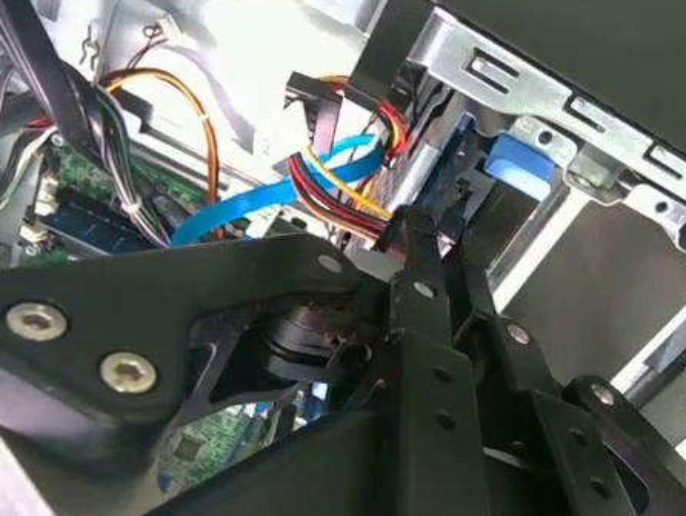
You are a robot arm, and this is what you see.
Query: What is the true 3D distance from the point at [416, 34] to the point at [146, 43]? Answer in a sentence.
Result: Between the point at [416, 34] and the point at [146, 43], the distance is 20.9 cm.
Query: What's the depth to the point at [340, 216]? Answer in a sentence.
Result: The z-distance from the camera to the point at [340, 216] is 16.3 cm.
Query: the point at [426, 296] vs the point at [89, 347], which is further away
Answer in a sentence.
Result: In this photo, of the point at [426, 296] and the point at [89, 347], the more distant one is the point at [426, 296].
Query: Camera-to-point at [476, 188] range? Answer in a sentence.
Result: The point at [476, 188] lies at roughly 16.0 cm from the camera.
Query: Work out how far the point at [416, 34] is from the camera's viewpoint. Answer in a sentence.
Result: Relative to the camera, the point at [416, 34] sits at a depth of 12.9 cm.
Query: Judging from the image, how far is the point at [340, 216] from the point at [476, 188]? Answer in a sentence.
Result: Taking depth into account, the point at [340, 216] and the point at [476, 188] are 3.6 cm apart.
